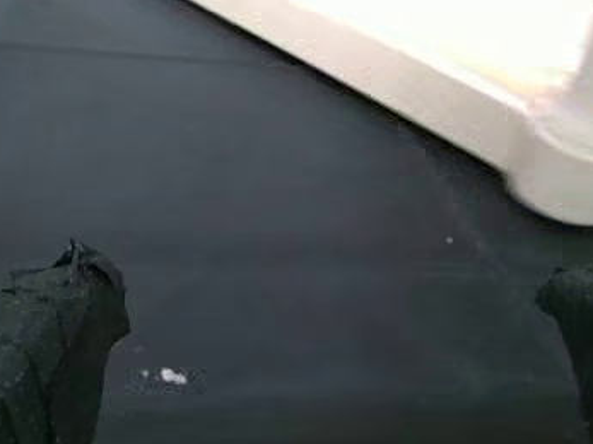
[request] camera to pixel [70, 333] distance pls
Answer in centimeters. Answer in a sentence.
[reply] The estimated depth of pixel [70, 333] from the camera is 8.2 cm.
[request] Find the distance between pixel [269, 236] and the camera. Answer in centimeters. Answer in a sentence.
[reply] The image puts pixel [269, 236] at a depth of 26.7 cm.
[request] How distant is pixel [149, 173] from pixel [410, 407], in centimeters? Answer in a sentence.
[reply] The distance of pixel [410, 407] from pixel [149, 173] is about 14.7 cm.
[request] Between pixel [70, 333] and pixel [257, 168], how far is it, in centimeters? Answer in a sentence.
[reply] The vector from pixel [257, 168] to pixel [70, 333] has a length of 22.9 cm.
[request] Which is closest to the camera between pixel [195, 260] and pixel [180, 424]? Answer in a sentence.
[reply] Of pixel [195, 260] and pixel [180, 424], the lower depth value goes to pixel [180, 424].
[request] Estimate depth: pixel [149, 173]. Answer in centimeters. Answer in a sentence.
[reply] The estimated depth of pixel [149, 173] from the camera is 29.2 cm.
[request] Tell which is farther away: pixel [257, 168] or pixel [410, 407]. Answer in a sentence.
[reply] Of pixel [257, 168] and pixel [410, 407], the more distant from the viewpoint is pixel [257, 168].
